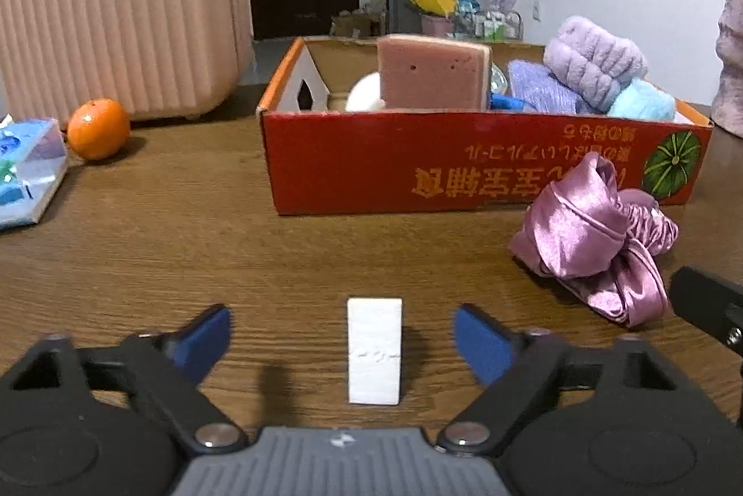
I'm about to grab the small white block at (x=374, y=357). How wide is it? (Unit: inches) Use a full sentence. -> The breadth of the small white block at (x=374, y=357) is about 0.8 in.
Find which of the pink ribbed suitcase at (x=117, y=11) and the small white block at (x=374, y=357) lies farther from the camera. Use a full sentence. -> From the camera's viewpoint, the farther of the pink ribbed suitcase at (x=117, y=11) and the small white block at (x=374, y=357) is the pink ribbed suitcase.
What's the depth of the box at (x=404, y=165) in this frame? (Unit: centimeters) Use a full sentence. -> The box at (x=404, y=165) appears at a camera distance of 24.7 cm.
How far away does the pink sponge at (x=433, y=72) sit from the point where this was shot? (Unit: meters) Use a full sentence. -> From the lens, the pink sponge at (x=433, y=72) is about 0.253 m away.
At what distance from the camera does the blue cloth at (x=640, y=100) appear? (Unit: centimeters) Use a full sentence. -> Relative to the camera, the blue cloth at (x=640, y=100) sits at a depth of 24.0 cm.
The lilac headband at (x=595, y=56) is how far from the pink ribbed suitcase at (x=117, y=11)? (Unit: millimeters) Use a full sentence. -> The straight-line distance between the pink ribbed suitcase at (x=117, y=11) and the lilac headband at (x=595, y=56) is 420 mm.
